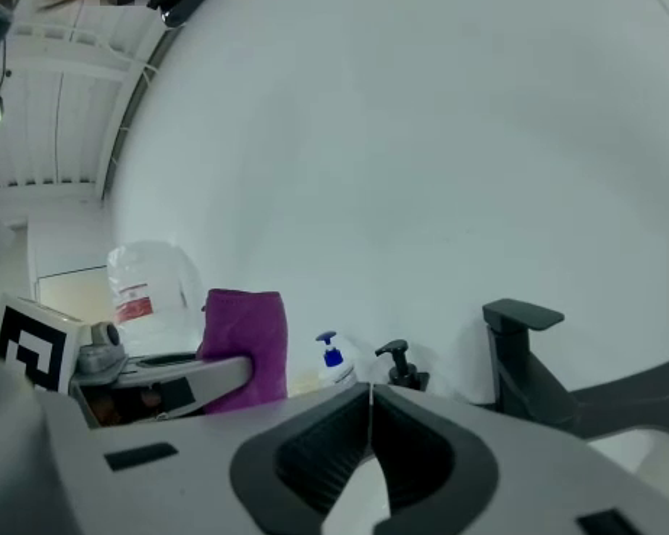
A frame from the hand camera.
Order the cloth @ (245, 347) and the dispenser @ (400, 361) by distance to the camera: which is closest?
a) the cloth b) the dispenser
a) the cloth
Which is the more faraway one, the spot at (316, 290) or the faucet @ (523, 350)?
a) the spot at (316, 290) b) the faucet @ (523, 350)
a) the spot at (316, 290)
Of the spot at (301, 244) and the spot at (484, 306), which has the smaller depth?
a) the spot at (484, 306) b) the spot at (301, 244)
a) the spot at (484, 306)
